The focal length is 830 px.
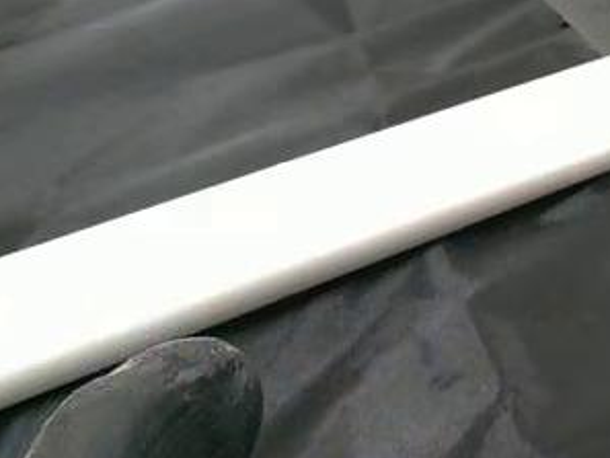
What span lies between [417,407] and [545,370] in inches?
1.01

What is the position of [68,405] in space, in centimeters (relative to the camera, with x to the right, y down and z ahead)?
(-2.2, 1.7, 8.3)

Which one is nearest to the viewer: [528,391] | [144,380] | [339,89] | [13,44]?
[144,380]

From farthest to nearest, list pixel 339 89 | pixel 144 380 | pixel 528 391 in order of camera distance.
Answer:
pixel 339 89
pixel 528 391
pixel 144 380

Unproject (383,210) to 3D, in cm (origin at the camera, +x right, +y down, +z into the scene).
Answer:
(1.7, -0.4, 18.3)

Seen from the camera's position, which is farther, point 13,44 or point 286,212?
point 13,44

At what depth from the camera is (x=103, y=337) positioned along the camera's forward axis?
168 millimetres

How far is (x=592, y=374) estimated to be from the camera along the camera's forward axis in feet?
0.498

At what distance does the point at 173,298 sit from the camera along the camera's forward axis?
170mm

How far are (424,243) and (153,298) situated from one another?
6.1cm

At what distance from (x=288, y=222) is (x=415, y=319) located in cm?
3.5

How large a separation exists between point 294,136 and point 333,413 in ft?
0.325

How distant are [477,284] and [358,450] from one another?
0.047m

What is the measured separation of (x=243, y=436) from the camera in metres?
0.097

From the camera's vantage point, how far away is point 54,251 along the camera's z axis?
0.177 m

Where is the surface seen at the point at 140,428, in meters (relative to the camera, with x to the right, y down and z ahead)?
(-0.014, 0.018, 0.076)

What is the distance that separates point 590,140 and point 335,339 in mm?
75

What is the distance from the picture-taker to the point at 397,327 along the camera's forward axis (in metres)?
0.173

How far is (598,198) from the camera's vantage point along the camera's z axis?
189 millimetres

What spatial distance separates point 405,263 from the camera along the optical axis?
0.185m

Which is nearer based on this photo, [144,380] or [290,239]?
[144,380]

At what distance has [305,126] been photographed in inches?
9.42

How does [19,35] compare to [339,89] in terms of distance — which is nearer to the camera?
[339,89]
